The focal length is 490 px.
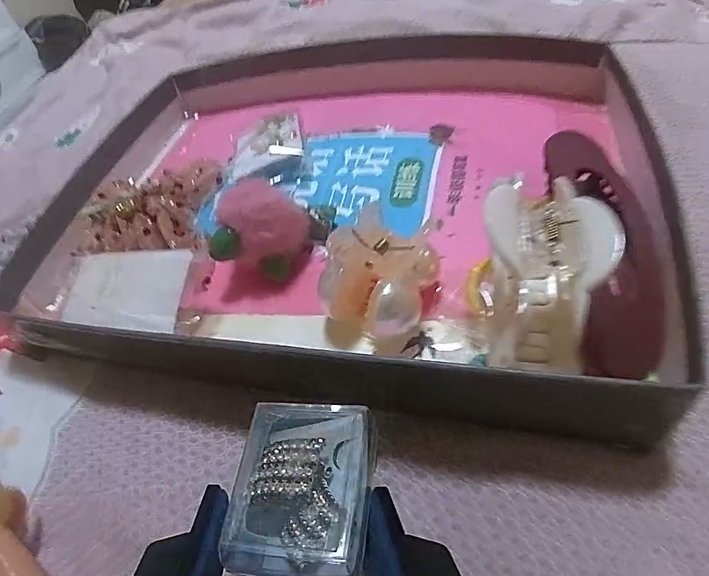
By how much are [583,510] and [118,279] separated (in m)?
0.201

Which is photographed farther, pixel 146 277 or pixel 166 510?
pixel 146 277

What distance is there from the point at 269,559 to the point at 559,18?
414mm

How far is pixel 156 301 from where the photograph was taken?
0.615ft

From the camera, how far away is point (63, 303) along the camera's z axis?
0.239m

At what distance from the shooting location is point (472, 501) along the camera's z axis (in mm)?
130

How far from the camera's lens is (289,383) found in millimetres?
155

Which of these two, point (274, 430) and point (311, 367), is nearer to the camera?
point (274, 430)

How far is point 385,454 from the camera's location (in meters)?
0.146

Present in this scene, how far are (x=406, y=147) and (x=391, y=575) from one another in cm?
21.1

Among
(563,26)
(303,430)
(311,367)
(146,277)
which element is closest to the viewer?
(303,430)

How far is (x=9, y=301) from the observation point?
215mm

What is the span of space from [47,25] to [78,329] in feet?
5.825

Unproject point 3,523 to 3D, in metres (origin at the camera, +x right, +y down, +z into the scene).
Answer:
(-0.125, 0.079, 0.126)

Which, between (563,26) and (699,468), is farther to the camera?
(563,26)

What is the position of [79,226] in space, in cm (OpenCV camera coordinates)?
(-16.3, -4.4, 26.2)

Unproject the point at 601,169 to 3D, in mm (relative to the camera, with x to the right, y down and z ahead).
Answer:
(102, -52, 180)

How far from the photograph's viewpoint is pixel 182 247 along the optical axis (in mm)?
216

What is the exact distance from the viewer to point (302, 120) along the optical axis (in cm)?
29.7

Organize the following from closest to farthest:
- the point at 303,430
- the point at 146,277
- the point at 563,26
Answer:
the point at 303,430, the point at 146,277, the point at 563,26

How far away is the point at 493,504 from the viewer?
0.421ft

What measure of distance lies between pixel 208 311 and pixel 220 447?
0.069 meters
